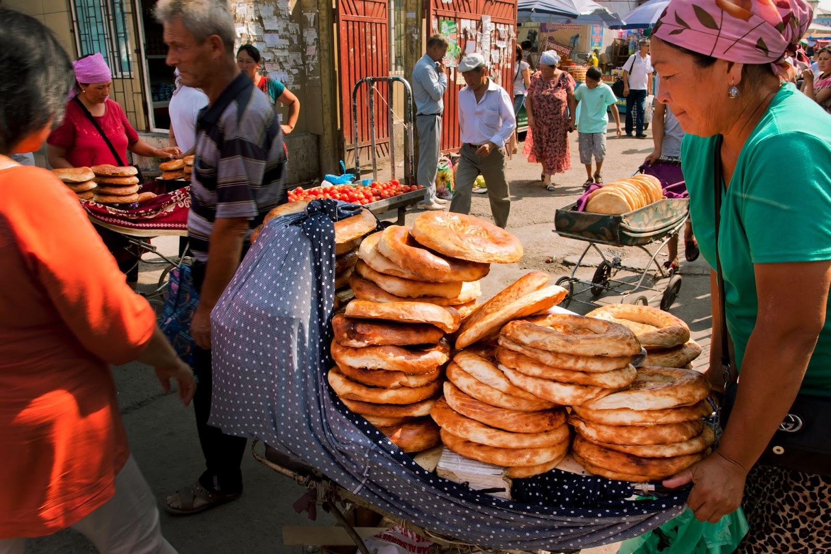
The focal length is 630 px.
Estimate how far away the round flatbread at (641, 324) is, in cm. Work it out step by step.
Endpoints: (586, 314), (689, 337)
Actual size ≈ 37.4 cm
Size in pixels = √((689 - 586)² + (337 - 314)²) = 106 px
Depth = focal length · actual size / size in pixels = 630 · 37.4 / 106 = 222.3 cm
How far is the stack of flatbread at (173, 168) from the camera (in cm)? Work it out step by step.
Endpoints: (159, 167), (184, 167)
Actual size ≈ 21.3 cm
Size in pixels = 184 - 159 = 25 px
Depth = focal length · actual size / size in pixels = 630 · 21.3 / 25 = 536.8 cm
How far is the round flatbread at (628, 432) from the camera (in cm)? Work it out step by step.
Endpoints: (568, 422), (704, 427)
Actual size ≈ 36.2 cm
Size in pixels = √((704 - 568)² + (427 - 422)²) = 136 px
Depth = focal length · actual size / size in pixels = 630 · 36.2 / 136 = 167.7 cm
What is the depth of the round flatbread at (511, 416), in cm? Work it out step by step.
Endpoints: (443, 393), (565, 421)
Actual size ≈ 35.0 cm
Size in pixels = √((565 - 443)² + (421 - 393)²) = 125 px
Depth = focal length · actual size / size in pixels = 630 · 35.0 / 125 = 176.4 cm
